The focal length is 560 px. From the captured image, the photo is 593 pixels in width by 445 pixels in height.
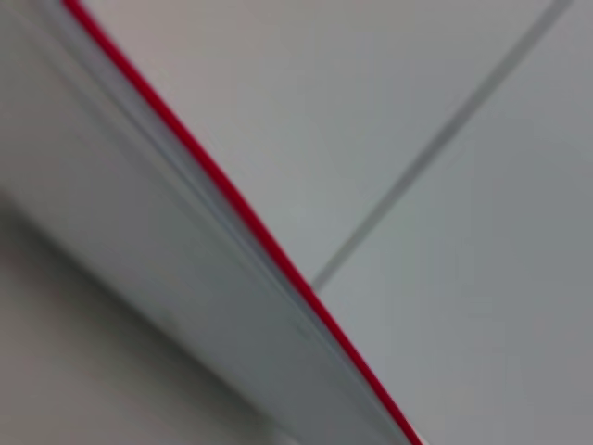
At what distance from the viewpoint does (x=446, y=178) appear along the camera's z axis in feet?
1.094

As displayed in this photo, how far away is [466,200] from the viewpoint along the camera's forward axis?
341 mm

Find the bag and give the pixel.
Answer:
(140, 205)

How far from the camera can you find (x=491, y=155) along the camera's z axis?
33.9cm

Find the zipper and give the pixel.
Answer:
(242, 216)

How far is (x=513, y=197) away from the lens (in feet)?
1.145
